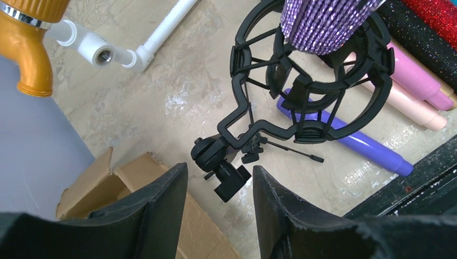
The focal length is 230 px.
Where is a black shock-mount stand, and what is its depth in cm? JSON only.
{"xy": [214, 151], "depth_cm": 12.7}
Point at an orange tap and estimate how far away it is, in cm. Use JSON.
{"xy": [22, 29], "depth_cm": 15.9}
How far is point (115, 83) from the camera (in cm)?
48.4
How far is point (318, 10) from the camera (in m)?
0.098
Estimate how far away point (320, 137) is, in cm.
13.6
